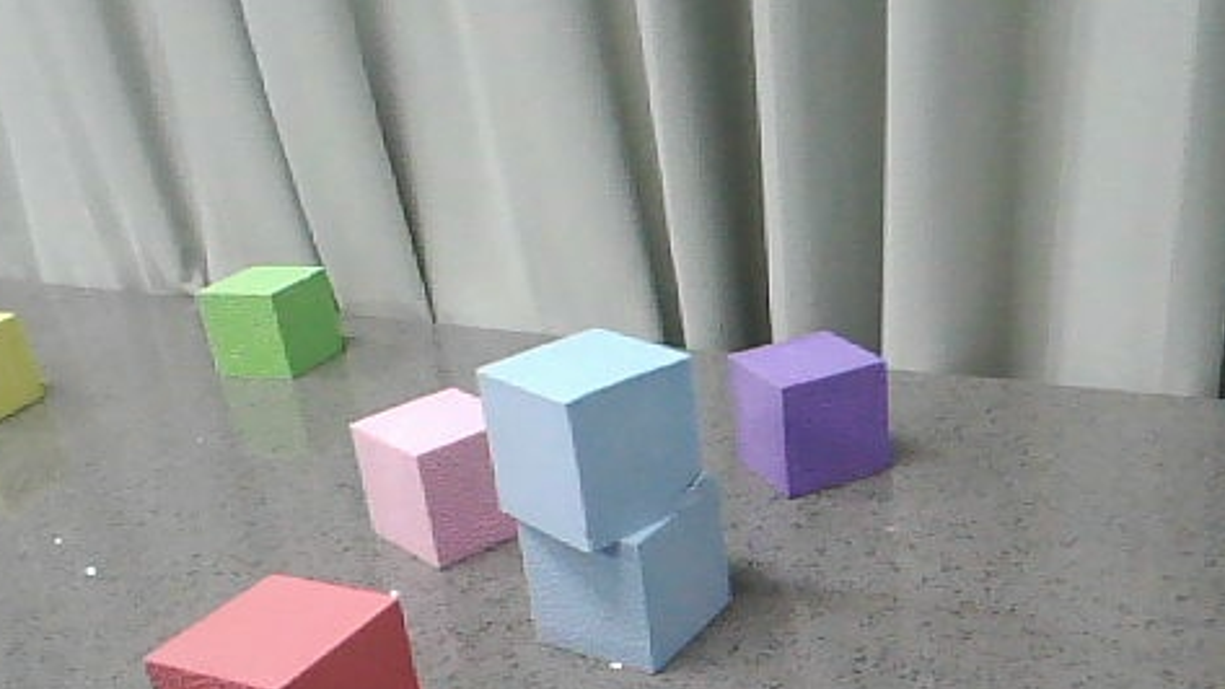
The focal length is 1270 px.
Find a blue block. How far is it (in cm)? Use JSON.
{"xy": [589, 413], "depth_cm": 45.5}
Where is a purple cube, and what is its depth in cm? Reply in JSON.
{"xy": [814, 402], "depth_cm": 61.7}
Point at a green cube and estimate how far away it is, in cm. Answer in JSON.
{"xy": [273, 317], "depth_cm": 84.2}
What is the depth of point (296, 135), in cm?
92.3
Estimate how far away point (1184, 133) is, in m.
0.65
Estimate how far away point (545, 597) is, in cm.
51.9
